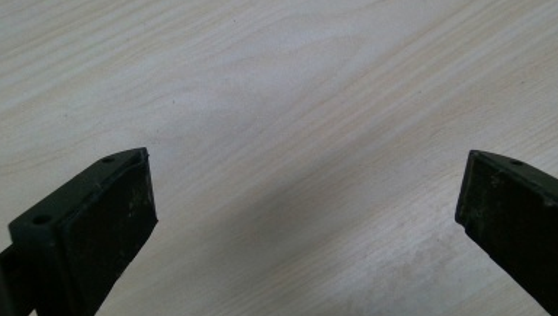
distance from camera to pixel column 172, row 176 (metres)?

0.149 m.

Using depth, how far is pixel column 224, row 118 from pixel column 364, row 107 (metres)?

0.068 m.

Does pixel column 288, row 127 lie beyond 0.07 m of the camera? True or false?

True.

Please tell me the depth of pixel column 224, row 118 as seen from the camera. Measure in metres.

0.152 m.

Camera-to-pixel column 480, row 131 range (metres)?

0.153 m.

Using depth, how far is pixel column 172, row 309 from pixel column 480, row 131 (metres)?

0.169 m.

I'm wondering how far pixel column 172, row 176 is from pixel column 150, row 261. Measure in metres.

0.039 m.

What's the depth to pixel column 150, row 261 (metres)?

0.144 m.

